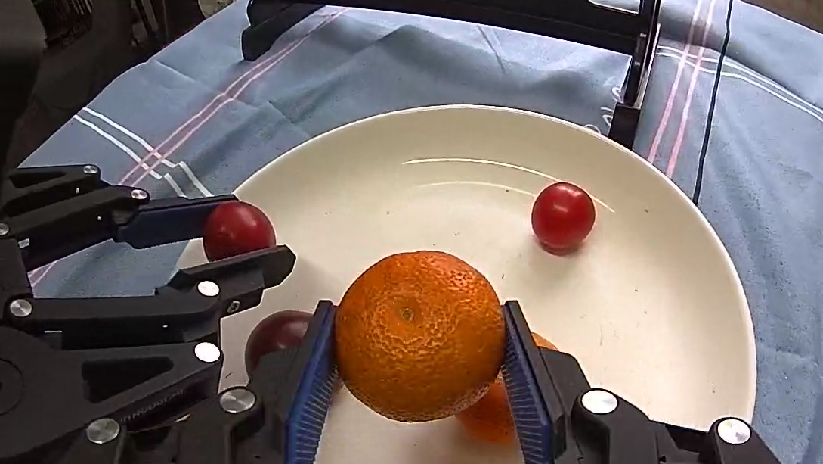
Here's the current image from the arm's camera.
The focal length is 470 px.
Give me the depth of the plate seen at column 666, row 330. 174 mm
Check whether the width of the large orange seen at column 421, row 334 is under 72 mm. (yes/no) yes
